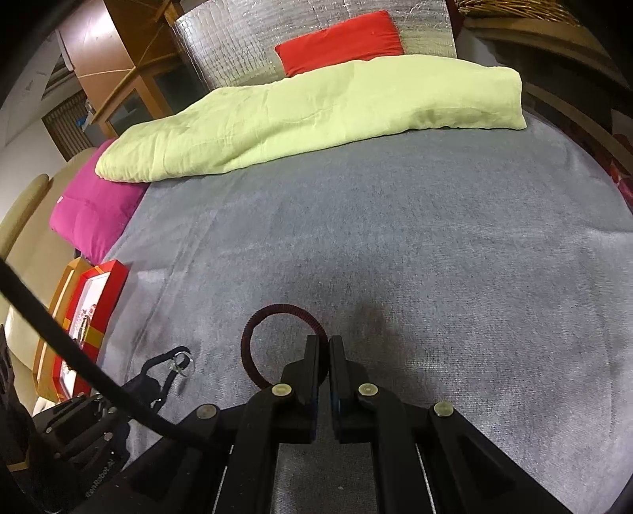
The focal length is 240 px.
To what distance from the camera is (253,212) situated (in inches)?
10.68

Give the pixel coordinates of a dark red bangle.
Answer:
(273, 340)

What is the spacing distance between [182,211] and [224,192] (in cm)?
9.2

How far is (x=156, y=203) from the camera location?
0.435m

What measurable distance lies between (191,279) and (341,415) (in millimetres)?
231

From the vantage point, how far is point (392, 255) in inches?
7.03

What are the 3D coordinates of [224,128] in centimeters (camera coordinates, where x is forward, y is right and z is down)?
(32.7, -16.0, -25.1)

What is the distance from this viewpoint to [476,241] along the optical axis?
0.164m

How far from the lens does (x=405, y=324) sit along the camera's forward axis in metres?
0.146

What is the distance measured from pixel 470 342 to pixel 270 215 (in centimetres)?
22.3

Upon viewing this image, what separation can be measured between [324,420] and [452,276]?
4.97 inches

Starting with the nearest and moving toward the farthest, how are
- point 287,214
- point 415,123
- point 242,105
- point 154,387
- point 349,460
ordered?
point 349,460 → point 154,387 → point 287,214 → point 415,123 → point 242,105

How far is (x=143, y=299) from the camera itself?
10.13 inches

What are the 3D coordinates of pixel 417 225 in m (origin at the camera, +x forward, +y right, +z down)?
(0.188, 0.081, -0.044)

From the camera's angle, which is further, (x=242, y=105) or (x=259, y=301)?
(x=242, y=105)

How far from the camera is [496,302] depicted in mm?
133

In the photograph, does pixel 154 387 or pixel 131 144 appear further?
pixel 131 144

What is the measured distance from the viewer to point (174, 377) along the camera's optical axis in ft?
0.532
